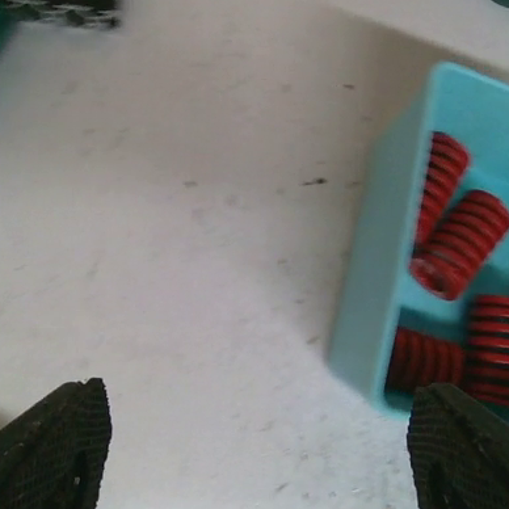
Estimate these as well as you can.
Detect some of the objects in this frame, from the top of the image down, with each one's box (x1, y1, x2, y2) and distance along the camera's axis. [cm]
1. red ribbed cylinder: [415, 131, 470, 245]; 25.0 cm
2. red ribbed cylinder: [387, 327, 466, 392]; 23.1 cm

